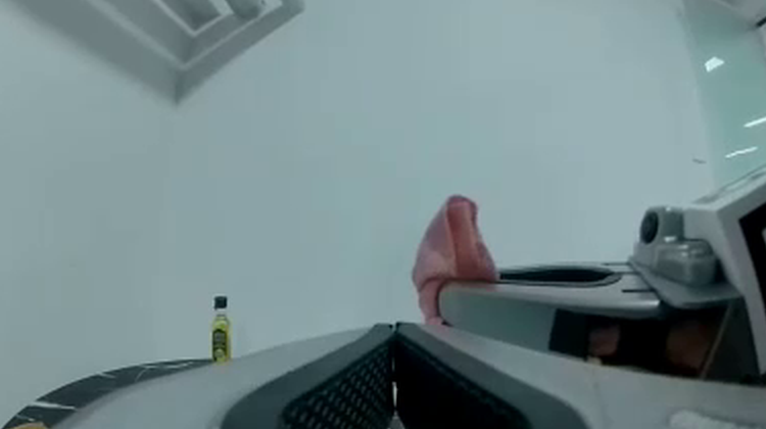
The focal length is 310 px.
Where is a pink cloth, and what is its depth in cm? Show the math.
Location: (454, 248)
Endpoints: (413, 270), (486, 247)
Span in the image = √((486 - 413)² + (270 - 247)²) = 77 px
Actual span ≈ 4.2 cm
Depth = focal length · actual span / span in the image = 310 · 4.2 / 77 = 16.9 cm
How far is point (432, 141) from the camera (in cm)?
110.7
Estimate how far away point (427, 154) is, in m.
1.099
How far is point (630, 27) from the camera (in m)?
1.209
